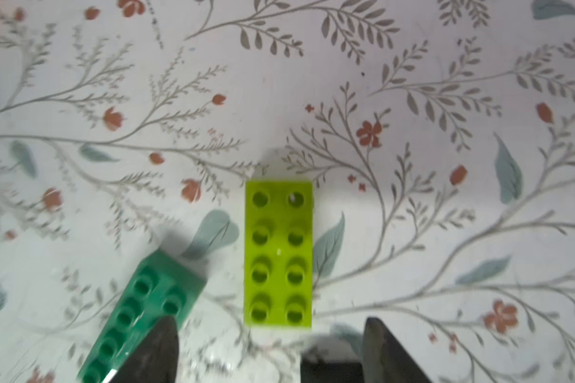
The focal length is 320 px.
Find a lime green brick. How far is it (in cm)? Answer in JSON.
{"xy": [278, 202], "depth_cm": 14.9}
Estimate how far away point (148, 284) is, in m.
0.152
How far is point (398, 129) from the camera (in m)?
0.165
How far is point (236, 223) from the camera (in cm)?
17.1
